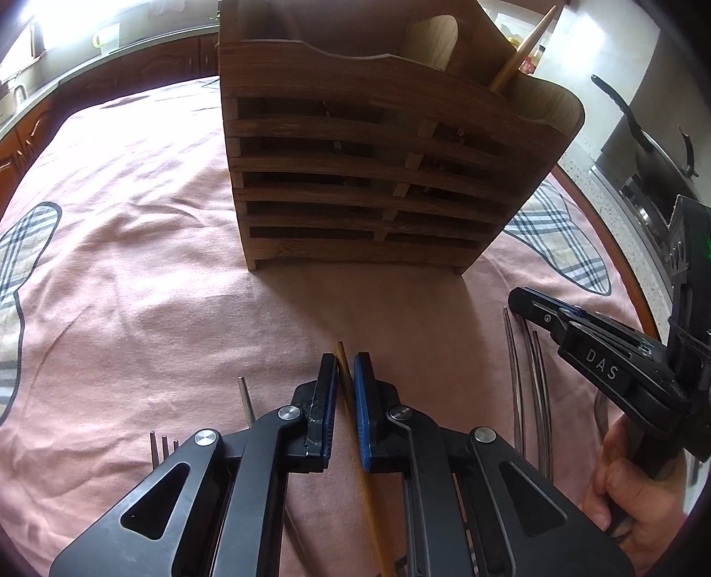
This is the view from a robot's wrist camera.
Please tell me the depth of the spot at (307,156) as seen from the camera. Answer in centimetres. 9.0
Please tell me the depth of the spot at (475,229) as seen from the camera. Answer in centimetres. 13.6
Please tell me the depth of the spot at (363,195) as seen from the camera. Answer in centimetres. 11.0
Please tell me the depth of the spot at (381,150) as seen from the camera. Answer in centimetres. 9.1
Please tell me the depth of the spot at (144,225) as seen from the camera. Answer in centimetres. 14.1
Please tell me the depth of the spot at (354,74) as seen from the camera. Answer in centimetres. 6.4
